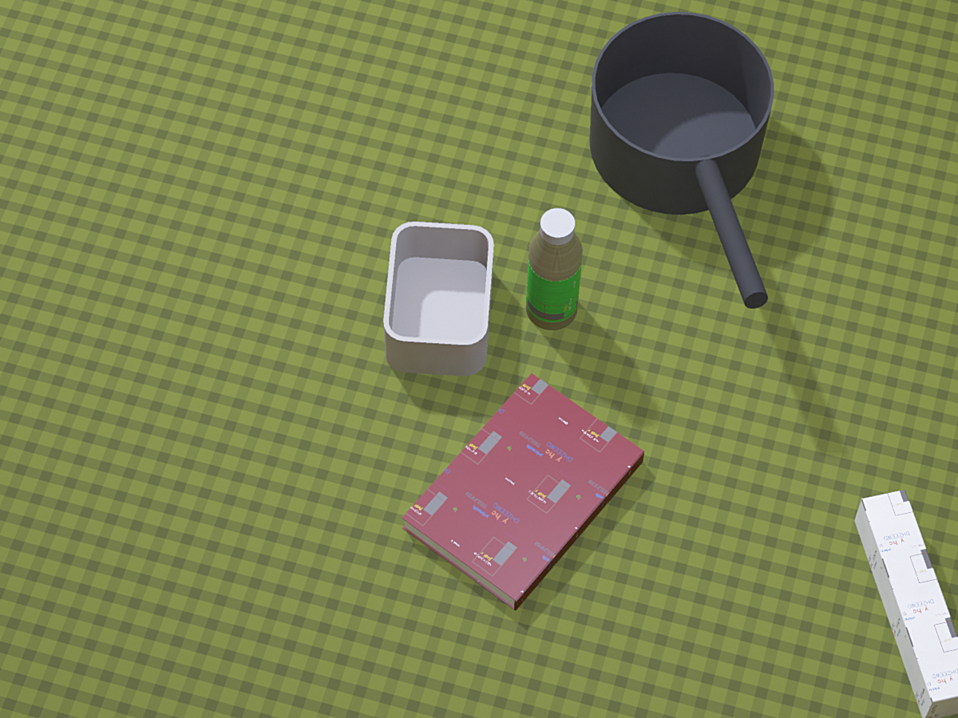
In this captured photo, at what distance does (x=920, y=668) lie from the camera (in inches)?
83.87

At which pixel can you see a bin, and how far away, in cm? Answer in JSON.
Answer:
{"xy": [438, 298], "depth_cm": 234.9}

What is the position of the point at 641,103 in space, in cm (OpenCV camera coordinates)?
(15.8, -24.8, 245.8)

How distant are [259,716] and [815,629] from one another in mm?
485

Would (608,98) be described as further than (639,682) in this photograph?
Yes

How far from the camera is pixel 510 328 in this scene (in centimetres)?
233.7

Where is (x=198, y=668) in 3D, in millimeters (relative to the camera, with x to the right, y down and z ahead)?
(-240, 265, 2170)

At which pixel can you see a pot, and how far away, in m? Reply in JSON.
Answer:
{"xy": [684, 124], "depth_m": 2.446}

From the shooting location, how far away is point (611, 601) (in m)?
2.204

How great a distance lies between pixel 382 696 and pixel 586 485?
0.857 ft

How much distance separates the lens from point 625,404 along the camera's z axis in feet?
7.544

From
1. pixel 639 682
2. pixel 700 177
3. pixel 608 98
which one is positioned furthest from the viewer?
pixel 608 98

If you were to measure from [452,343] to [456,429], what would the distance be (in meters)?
0.081

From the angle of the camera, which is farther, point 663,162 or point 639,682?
point 663,162

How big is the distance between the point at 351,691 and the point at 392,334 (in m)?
0.325

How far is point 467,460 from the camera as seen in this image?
2246 millimetres

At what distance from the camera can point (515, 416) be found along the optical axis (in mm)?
2268

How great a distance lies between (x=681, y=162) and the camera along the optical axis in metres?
2.318

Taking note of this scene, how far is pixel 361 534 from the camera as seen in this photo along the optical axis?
2.233 meters
